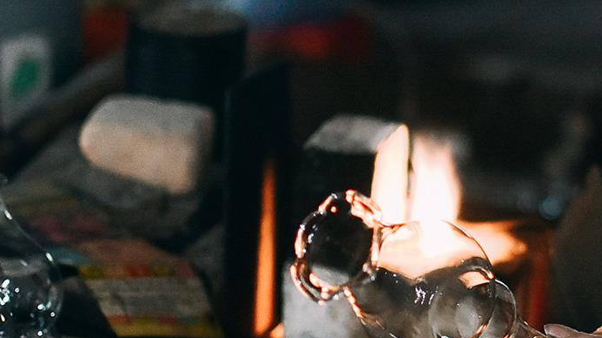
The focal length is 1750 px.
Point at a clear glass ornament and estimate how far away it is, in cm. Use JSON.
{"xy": [406, 282], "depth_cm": 73.1}
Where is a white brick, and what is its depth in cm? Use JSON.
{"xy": [149, 141], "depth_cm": 95.4}
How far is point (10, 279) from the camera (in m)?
0.755
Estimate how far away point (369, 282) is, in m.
0.731
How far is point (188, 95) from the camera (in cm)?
100.8
